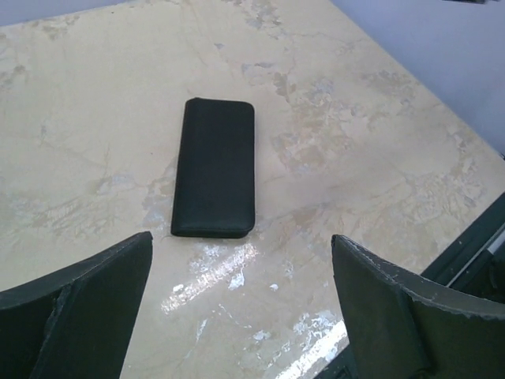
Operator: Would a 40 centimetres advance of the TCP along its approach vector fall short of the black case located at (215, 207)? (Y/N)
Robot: N.
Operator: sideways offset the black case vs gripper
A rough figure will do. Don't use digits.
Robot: Left by five centimetres.
